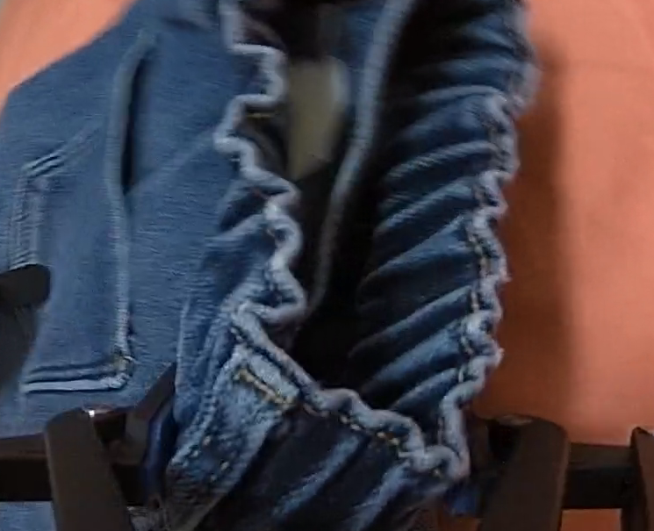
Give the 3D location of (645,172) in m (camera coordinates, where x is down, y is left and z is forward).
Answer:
(-0.028, -0.100, 0.185)

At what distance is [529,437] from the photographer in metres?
0.091

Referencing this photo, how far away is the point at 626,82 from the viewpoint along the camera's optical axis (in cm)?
19.8

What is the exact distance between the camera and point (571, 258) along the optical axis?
0.195 m

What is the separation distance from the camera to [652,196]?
18.1cm

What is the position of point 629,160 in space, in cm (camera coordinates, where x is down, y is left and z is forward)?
(-3.3, -9.7, 19.1)

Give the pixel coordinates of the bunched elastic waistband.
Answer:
(405, 252)

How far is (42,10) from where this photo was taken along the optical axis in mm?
780

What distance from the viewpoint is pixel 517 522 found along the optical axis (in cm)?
6.8

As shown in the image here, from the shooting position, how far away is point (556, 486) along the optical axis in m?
0.077

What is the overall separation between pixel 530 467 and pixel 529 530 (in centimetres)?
1.6

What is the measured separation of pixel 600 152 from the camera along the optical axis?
0.198 meters
